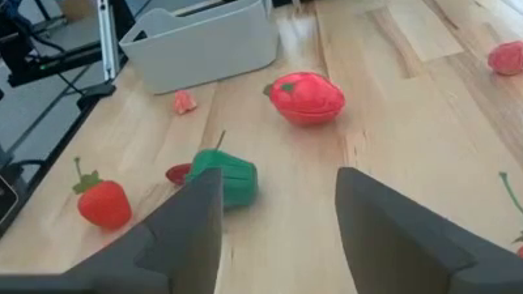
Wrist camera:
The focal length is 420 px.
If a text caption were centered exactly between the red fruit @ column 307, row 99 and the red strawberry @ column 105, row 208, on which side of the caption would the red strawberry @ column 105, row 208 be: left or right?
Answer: left
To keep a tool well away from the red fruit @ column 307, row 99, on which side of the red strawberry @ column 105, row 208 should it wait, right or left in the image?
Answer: left
